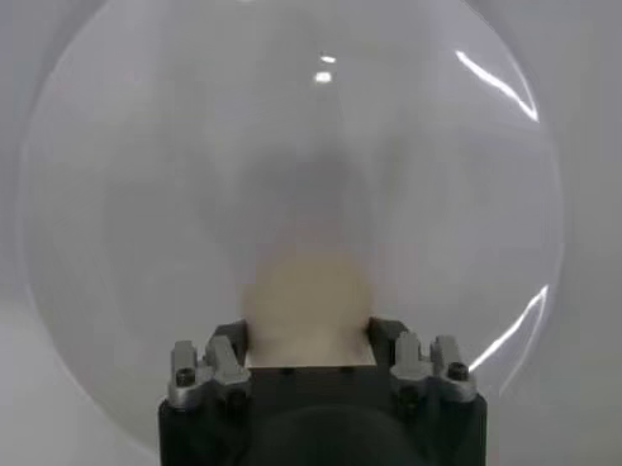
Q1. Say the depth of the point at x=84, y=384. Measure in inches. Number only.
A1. 8.6

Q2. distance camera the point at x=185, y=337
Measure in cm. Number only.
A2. 23.9

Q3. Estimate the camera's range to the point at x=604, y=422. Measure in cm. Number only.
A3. 29.1

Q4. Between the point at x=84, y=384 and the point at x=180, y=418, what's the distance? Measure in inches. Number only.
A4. 4.4

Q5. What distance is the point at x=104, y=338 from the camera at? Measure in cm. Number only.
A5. 22.5

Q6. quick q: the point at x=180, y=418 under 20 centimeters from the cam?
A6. Yes.

